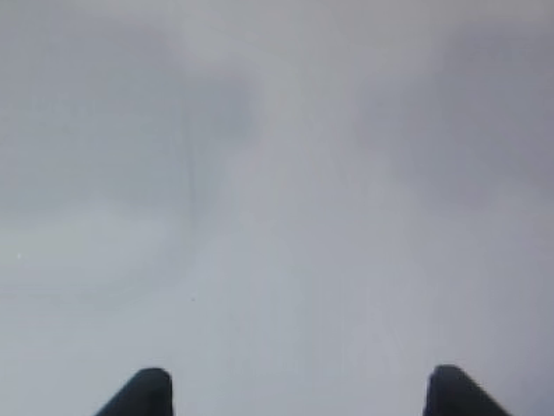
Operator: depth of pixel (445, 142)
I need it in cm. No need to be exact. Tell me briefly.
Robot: The depth of pixel (445, 142) is 24 centimetres.
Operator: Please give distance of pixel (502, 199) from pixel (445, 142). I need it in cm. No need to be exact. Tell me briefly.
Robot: A straight line from pixel (502, 199) to pixel (445, 142) would be 3 centimetres long.
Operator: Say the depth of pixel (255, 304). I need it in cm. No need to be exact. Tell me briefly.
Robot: Pixel (255, 304) is at a depth of 24 centimetres.
